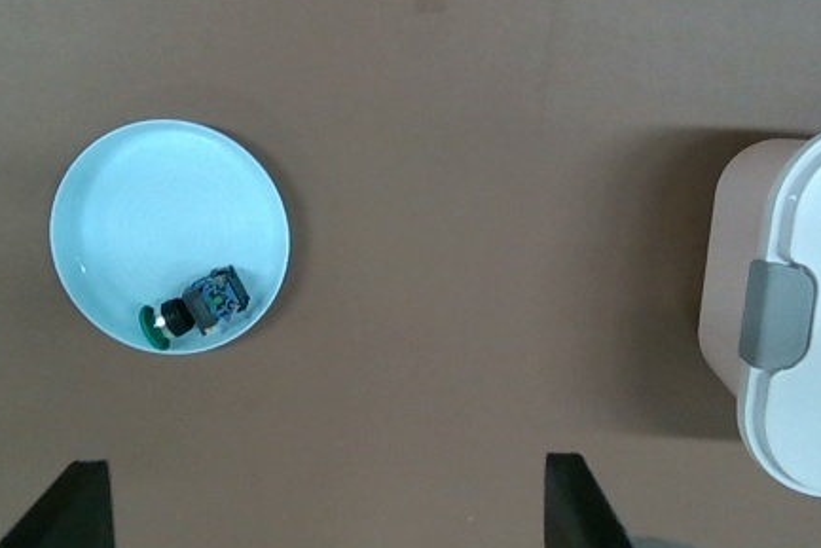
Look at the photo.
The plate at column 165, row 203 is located 44.4 centimeters from the end effector's fingertips.
